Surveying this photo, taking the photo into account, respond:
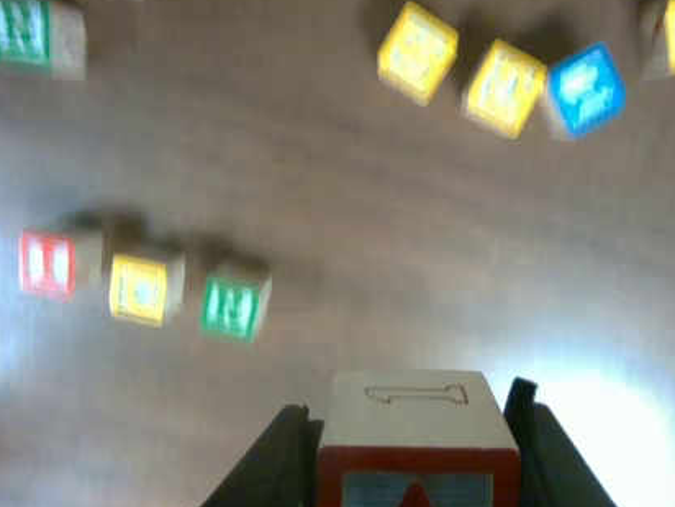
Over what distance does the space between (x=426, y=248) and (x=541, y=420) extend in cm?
23.6

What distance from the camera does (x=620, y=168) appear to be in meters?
0.290

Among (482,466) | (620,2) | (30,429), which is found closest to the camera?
(482,466)

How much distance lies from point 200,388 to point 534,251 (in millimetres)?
226

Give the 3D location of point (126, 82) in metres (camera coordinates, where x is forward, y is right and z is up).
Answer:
(0.309, -0.118, 0.097)

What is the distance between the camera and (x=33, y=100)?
12.51 inches

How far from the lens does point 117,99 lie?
312 millimetres

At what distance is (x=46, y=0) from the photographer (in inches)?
11.93

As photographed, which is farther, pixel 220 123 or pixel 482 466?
pixel 220 123

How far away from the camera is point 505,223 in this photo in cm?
30.5

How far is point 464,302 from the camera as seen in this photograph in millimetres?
318

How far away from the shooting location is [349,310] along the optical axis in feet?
1.074

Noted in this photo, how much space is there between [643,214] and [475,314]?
11.4 cm

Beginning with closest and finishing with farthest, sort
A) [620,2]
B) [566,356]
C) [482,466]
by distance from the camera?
[482,466] → [620,2] → [566,356]

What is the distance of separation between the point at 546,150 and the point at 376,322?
143 mm

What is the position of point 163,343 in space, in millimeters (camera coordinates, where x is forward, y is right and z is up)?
(347, -109, -57)

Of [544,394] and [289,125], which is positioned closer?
[289,125]

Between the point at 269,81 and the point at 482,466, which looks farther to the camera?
the point at 269,81

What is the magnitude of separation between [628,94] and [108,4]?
0.292 m

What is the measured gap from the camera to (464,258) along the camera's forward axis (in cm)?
31.2

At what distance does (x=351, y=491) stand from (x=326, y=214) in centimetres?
24.8

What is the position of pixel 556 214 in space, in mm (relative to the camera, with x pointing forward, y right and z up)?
(300, 128, 23)

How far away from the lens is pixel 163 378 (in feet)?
1.157
